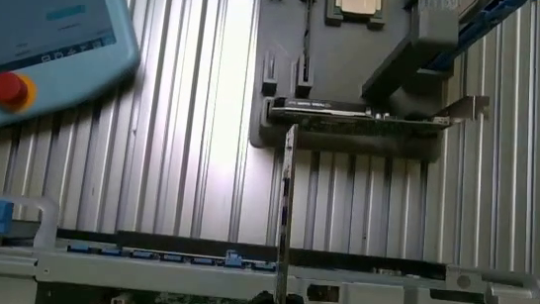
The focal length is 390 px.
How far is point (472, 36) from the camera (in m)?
0.325
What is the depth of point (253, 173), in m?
0.413
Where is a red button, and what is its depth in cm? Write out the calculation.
Pixel: (8, 88)
Edges: (8, 72), (8, 103)
Apparent size = 103 − 72 = 31 px
Actual size ≈ 2.9 cm
Depth = focal length × actual size / apparent size = 390 × 2.9 / 31 = 36.5 cm
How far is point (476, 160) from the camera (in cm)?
42.4
